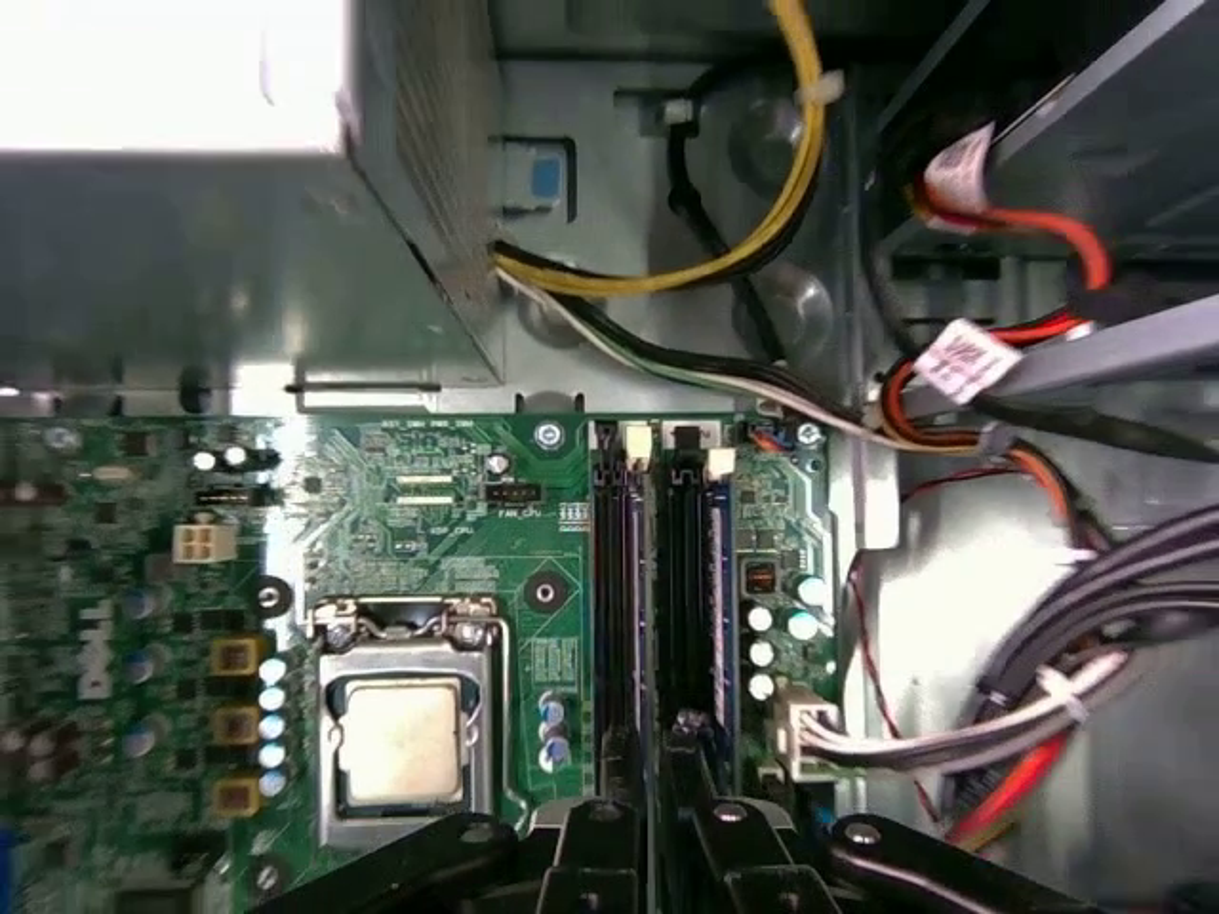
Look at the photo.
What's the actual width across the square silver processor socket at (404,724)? 32 mm
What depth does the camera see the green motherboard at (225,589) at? 205 mm
